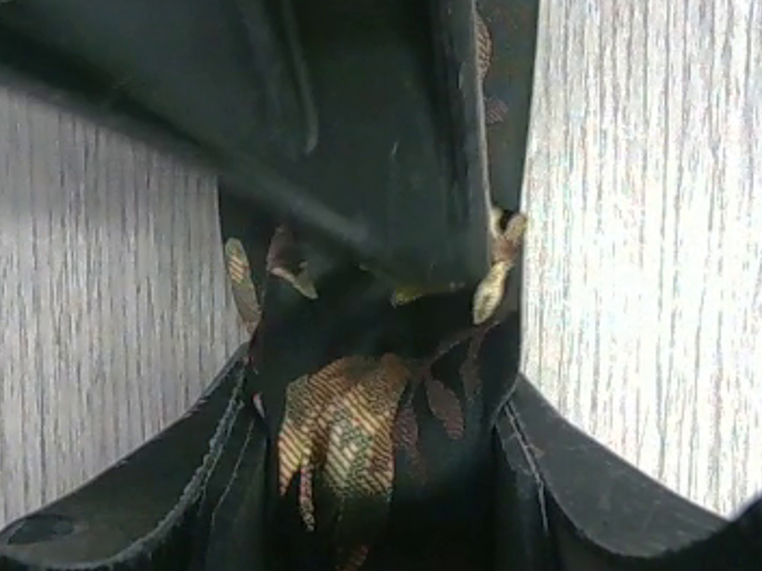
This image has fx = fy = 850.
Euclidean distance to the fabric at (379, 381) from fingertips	0.04 metres
